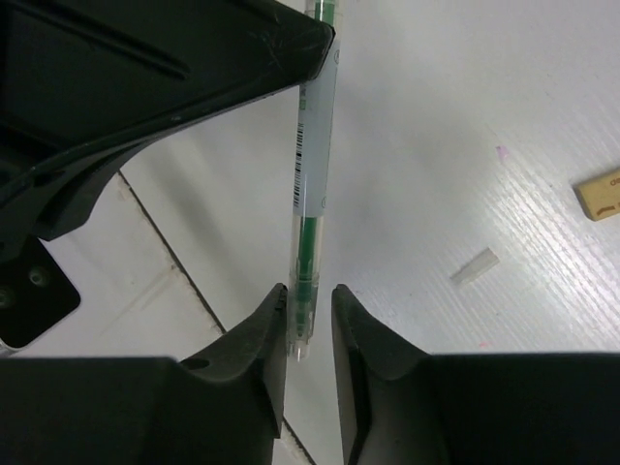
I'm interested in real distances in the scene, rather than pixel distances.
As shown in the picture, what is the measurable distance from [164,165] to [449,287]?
25.8 centimetres

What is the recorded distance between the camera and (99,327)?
39.6cm

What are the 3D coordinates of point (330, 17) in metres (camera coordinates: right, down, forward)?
(0.004, -0.054, 0.093)

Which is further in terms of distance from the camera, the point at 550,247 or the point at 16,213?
the point at 550,247

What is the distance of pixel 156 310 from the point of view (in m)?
0.362

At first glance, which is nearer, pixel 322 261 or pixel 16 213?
pixel 16 213

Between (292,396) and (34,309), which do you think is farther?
(292,396)

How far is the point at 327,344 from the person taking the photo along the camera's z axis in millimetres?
302

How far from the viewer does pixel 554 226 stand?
9.15 inches

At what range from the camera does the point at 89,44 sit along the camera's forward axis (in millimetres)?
91

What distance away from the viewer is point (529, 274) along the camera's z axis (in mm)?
242

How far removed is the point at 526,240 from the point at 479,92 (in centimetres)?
9.8

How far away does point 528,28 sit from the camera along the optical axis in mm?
223

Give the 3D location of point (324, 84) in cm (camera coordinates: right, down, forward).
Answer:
(0.2, -3.9, 9.9)

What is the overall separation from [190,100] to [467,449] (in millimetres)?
92

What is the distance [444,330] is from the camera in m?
0.267
